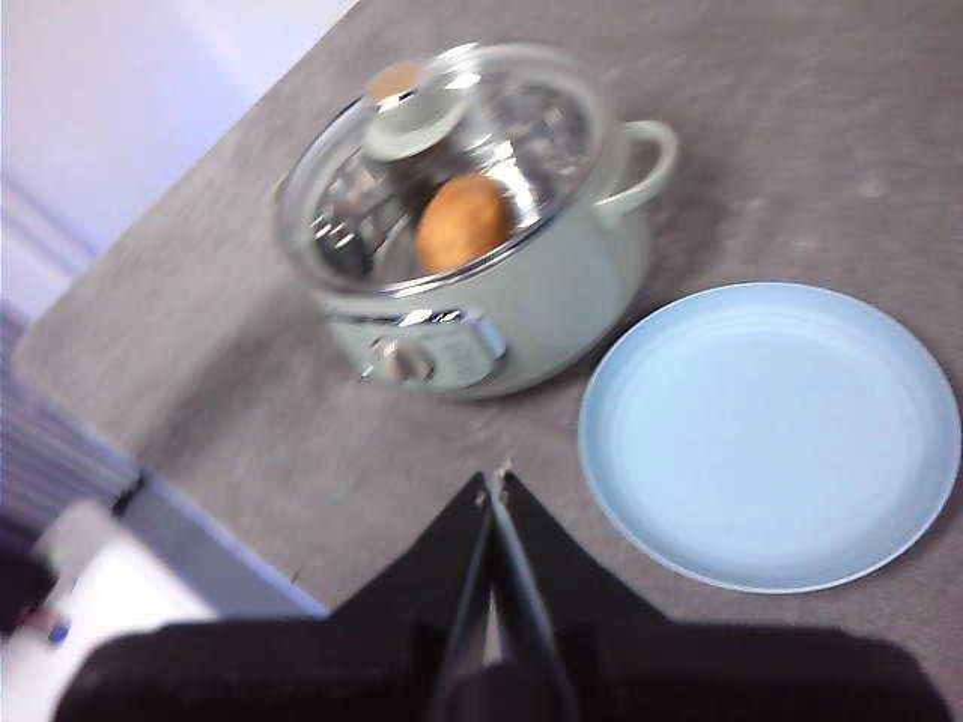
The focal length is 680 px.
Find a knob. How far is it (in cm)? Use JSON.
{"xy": [399, 360], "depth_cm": 42.1}
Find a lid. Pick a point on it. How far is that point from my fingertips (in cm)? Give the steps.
Where the fingertips would meet: at (492, 489), depth ≈ 13.4 cm
Lid: at (516, 113), depth ≈ 50.4 cm
Forward = object depth − fingertip depth = 50.4 − 13.4 = 37.0 cm
Right of the fingertips ≈ 1.7 cm
Down from the fingertips ≈ -20.8 cm
Distance = √(forward² + right² + down²) = √(37.0² + 1.7² + (-20.8)²) = 42.5 cm
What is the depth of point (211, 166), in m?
0.861
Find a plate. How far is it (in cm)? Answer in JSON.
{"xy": [771, 427], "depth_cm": 40.3}
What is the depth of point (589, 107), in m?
0.427
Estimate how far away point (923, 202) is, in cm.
46.1
